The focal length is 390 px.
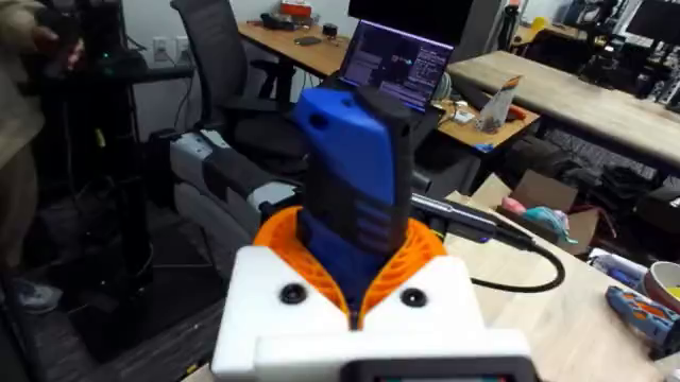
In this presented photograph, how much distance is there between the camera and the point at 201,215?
502mm

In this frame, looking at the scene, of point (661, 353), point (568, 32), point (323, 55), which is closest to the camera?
point (661, 353)

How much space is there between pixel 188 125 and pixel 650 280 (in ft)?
7.622

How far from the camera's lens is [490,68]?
231.3 centimetres

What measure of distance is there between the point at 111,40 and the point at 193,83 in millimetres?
1244

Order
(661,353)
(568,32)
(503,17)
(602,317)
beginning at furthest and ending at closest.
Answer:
(568,32), (503,17), (602,317), (661,353)

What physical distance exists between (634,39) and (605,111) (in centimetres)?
274.9

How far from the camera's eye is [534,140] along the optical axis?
2.704 meters

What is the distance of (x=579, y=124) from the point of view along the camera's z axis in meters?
1.843

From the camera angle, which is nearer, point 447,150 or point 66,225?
point 447,150

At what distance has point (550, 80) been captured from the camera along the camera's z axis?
235.6 centimetres

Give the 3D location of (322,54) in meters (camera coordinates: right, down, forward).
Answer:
(-0.110, -0.644, 1.917)

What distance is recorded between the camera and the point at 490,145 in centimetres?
137.0

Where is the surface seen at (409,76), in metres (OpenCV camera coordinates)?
(0.186, -0.311, 1.115)

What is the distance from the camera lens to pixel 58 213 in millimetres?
1824

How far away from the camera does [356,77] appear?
3.878ft

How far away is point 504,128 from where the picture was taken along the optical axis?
1539 millimetres

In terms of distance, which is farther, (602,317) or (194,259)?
(194,259)

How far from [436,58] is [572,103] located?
1342 millimetres

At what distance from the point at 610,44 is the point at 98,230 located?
301.2 centimetres

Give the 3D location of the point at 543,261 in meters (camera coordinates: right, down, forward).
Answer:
(0.375, 0.145, 0.733)

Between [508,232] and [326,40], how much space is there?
6.726ft
